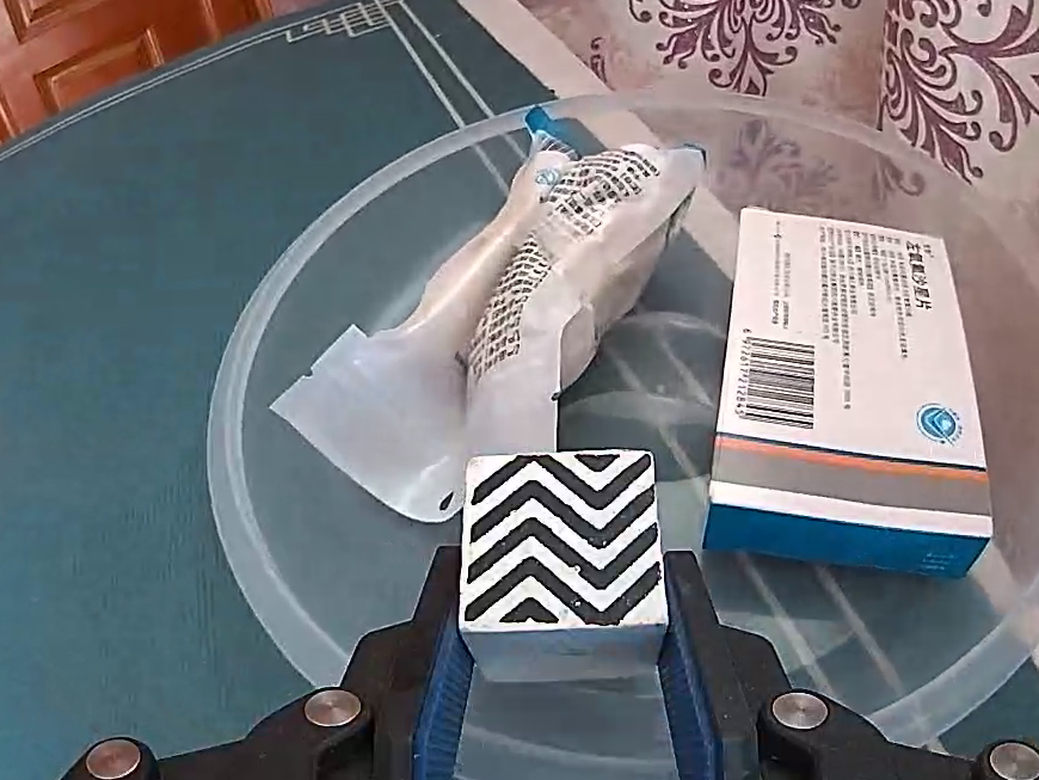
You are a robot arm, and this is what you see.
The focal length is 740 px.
The blue-and-white box seen at <847, 454> or the white eraser block seen at <561, 562>: which is more compact in the real world?
Answer: The white eraser block
To bring the white eraser block seen at <561, 562> to the blue-and-white box seen at <847, 454>, should the robot move it toward the left or the right side of the image?
Answer: Right
